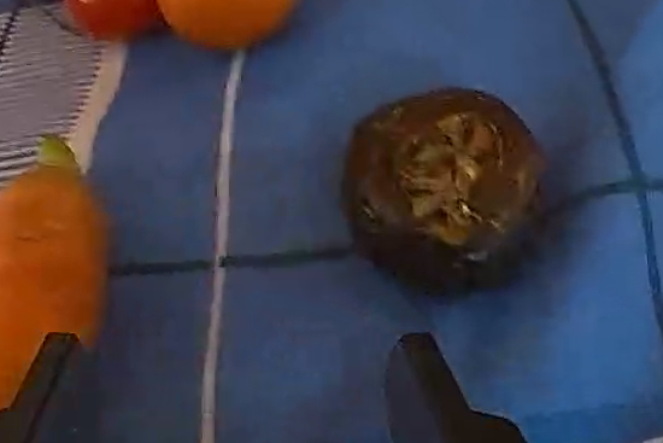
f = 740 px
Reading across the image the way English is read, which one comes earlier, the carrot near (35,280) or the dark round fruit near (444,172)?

the carrot

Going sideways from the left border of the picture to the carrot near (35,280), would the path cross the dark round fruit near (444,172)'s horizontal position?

no

